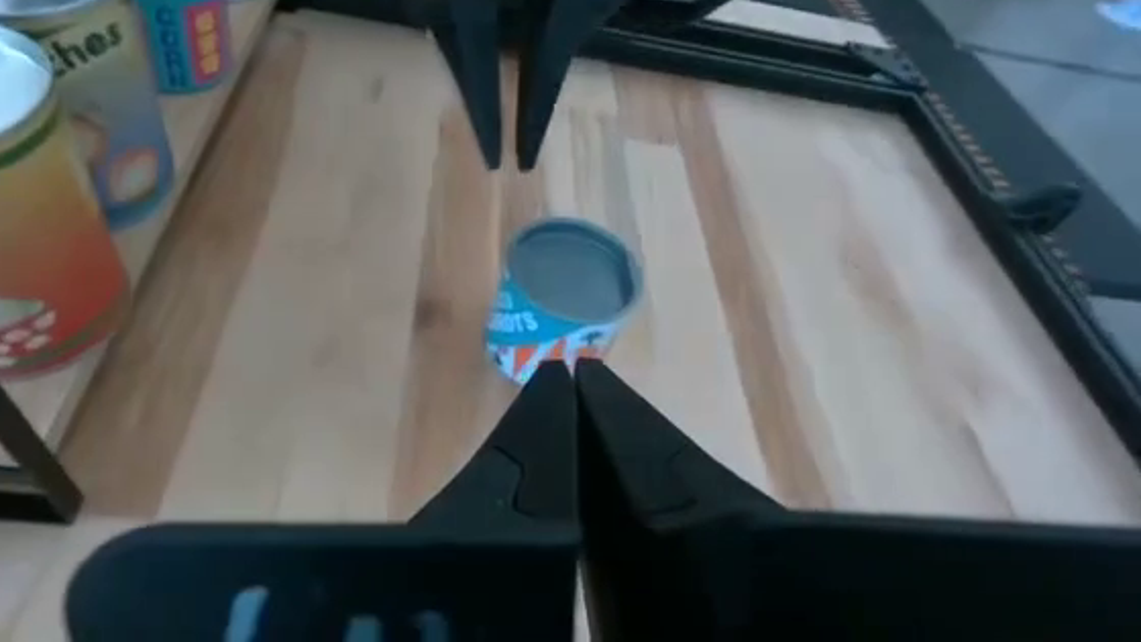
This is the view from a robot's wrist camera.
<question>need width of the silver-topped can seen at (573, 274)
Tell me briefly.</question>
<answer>Approximately 5.4 cm.</answer>
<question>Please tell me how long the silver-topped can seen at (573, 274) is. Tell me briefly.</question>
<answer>Around 8.2 cm long.</answer>
